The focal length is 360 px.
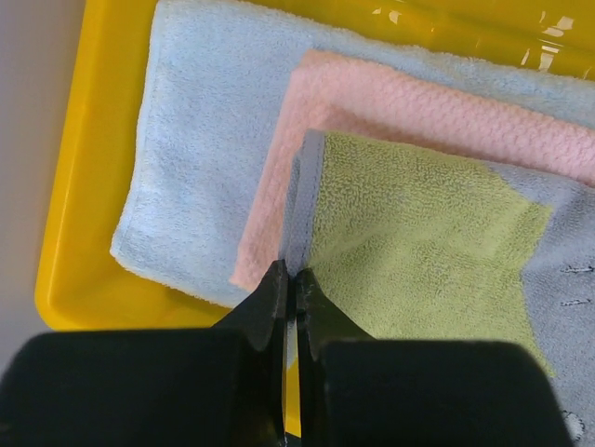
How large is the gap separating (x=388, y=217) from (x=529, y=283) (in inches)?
3.20

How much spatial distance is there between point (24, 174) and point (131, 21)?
3.72 inches

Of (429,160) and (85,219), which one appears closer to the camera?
(429,160)

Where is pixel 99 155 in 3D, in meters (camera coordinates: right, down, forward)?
(-0.109, -0.039, 0.197)

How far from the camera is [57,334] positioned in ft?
0.11

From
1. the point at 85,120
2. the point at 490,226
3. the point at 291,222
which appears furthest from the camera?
the point at 85,120

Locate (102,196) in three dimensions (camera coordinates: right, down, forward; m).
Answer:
(-0.113, -0.017, 0.208)

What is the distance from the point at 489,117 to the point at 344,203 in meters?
0.08

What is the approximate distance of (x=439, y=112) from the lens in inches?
6.67

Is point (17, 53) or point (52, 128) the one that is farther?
point (52, 128)

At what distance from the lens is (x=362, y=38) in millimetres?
184

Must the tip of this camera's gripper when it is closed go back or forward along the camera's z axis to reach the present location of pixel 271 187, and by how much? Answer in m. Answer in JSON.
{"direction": "forward", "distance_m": 0.039}

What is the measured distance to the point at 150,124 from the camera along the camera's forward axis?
0.694ft

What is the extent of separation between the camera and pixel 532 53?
189 millimetres

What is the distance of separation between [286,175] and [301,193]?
55 millimetres

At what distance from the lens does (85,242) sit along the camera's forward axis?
20.7 centimetres

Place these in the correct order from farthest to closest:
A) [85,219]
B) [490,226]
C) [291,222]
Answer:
1. [85,219]
2. [490,226]
3. [291,222]

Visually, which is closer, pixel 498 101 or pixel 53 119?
pixel 498 101

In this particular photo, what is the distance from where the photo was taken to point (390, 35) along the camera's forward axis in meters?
0.20

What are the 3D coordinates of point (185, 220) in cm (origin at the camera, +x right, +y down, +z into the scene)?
(-6.9, -0.4, 22.0)

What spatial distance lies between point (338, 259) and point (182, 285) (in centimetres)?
11.5

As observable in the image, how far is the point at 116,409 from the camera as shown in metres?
0.03

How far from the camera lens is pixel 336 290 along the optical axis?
0.16 metres

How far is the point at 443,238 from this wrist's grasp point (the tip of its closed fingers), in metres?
0.07

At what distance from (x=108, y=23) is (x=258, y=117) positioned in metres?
0.08

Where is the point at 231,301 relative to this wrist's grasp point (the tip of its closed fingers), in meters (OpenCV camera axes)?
(-0.039, 0.026, 0.070)

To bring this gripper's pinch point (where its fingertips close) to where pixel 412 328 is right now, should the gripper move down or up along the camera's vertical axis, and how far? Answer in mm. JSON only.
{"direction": "down", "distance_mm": 29}
